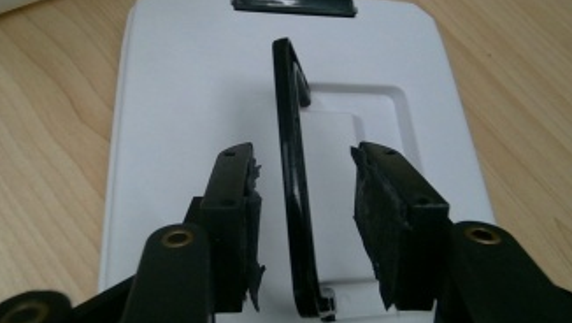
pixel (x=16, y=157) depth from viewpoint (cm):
17.7
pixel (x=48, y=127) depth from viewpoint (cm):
18.5
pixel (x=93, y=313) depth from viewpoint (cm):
6.2
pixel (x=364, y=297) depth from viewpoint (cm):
15.9
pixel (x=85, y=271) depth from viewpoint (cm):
16.8
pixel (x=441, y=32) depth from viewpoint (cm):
26.1
